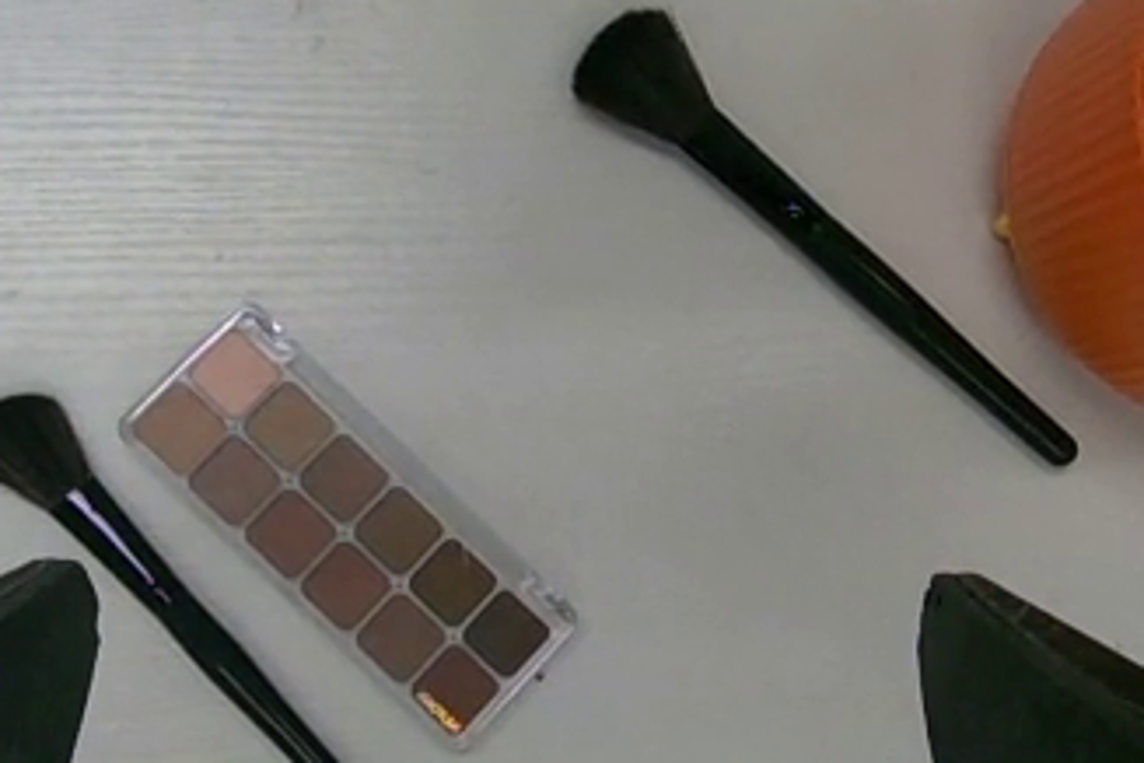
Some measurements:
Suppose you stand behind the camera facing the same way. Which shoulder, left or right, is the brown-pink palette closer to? left
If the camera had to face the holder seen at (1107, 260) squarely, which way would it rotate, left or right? right
